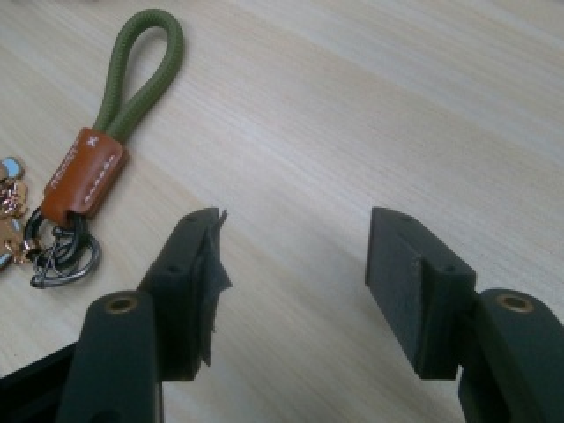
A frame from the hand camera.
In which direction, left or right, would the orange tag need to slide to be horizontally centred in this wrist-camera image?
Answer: Right.
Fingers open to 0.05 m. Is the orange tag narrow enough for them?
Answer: Yes.
